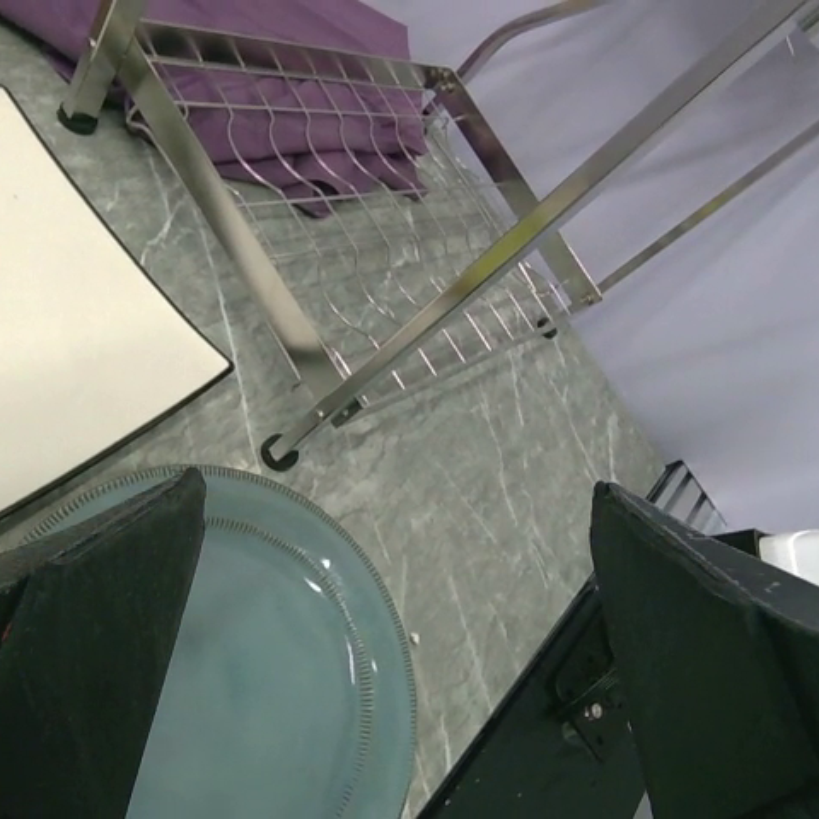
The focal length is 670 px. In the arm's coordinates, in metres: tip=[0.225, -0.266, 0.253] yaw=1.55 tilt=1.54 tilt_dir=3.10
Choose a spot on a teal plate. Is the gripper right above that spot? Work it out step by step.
Teal plate: pixel (285, 715)
Where the gripper would land: (91, 697)
Gap right in the image ≈ 0.094 m
Gap up in the image ≈ 0.008 m, after correcting for the viewing angle (in raw pixels, the point is below the landing spot)
Image right, in the arm's axes = (cos(yaw), sin(yaw)) = (cos(1.55), sin(1.55)) = (0.021, 1.000)
Image up, in the arm's axes = (-sin(yaw), cos(yaw)) = (-1.000, 0.021)
Move = gap right × image right + gap up × image up = 0.094 × (0.021, 1.000) + 0.008 × (-1.000, 0.021) = (-0.006, 0.094) m
Goal = tip + move = (0.225, -0.266) + (-0.006, 0.094) = (0.219, -0.172) m
Distance to move = √((-0.006)² + 0.094²) = 0.094 m
Lined up (within 0.02 m)? 0.094 ≥ 0.02, so no
